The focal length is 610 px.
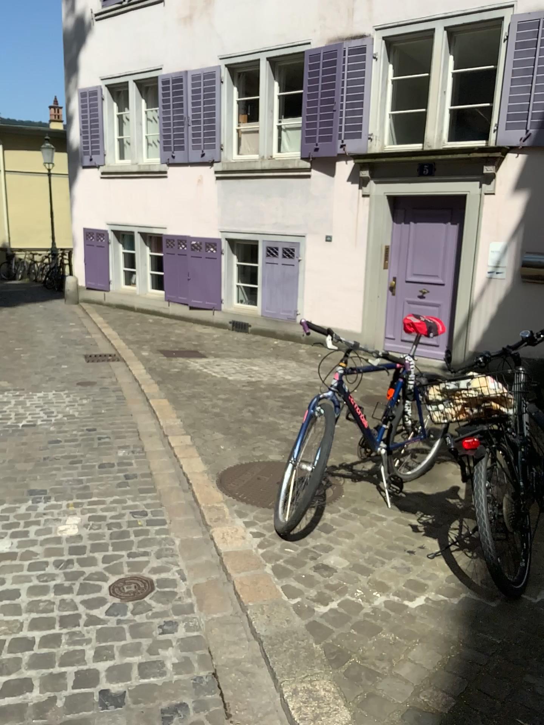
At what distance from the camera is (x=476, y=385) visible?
255 centimetres

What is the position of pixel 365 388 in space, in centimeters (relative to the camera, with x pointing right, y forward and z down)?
(48, 316, 14)

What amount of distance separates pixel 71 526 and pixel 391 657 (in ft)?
5.44

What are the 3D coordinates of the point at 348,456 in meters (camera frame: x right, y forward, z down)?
(0.48, 3.88, 0.61)

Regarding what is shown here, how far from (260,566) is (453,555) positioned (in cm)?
91

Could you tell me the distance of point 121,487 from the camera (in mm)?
3447

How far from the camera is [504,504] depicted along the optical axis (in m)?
2.48

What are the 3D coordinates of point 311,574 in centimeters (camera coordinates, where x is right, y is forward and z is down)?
(16, 251, 89)

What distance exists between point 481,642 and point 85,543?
67.8 inches

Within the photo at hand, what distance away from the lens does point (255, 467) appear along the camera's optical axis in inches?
146

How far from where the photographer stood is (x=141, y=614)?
2.26m

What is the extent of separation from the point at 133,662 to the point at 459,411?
1.54 meters

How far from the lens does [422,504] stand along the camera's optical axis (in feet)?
10.9

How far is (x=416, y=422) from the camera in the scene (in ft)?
10.9

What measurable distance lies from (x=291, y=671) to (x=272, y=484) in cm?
154

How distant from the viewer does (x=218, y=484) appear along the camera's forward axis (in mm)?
3443

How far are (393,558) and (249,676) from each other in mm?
974

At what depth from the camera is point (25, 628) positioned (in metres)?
2.16
